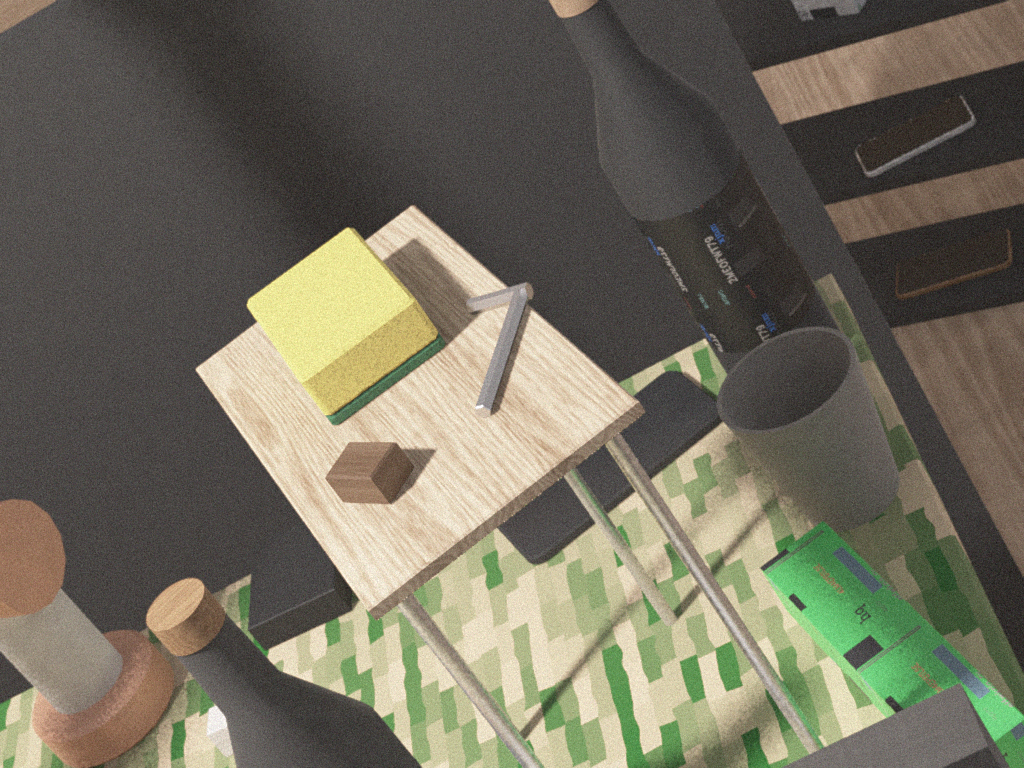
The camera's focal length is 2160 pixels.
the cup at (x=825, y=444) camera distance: 1.18 m
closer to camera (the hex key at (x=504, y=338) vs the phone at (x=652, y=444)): the hex key
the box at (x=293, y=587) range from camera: 1.42 m
